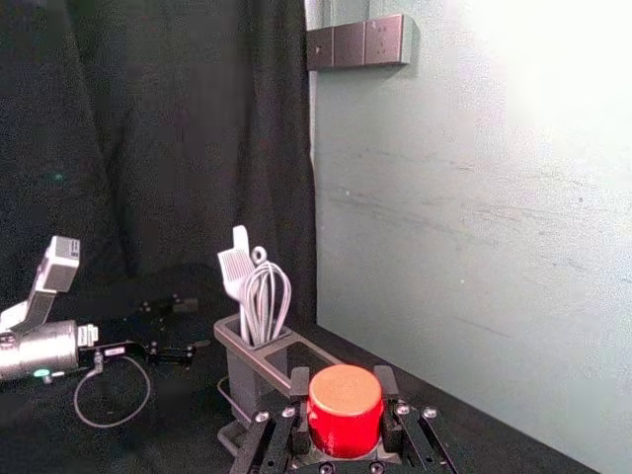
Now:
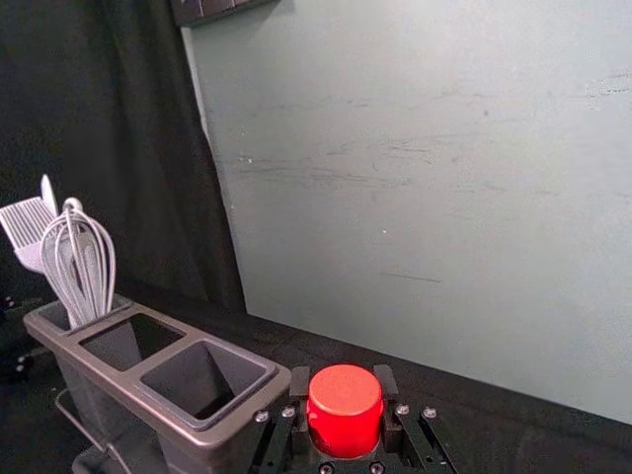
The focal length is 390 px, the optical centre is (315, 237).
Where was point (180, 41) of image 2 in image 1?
[306, 83]
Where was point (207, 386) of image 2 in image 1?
hidden
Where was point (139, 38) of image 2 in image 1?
[274, 78]
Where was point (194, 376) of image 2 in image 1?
hidden
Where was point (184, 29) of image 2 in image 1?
[312, 72]
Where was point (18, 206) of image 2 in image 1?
[232, 254]
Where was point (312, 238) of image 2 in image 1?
[392, 272]
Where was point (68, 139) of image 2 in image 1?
[204, 156]
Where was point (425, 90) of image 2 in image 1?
[525, 168]
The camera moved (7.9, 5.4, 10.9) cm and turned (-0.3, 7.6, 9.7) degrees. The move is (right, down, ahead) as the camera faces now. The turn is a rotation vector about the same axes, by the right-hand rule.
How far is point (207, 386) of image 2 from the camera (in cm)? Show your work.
Match in image 1: hidden, so can't triangulate
Estimated depth ≈ 24.4 cm
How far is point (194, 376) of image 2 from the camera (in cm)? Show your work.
Match in image 1: hidden, so can't triangulate
Estimated depth ≈ 23.7 cm
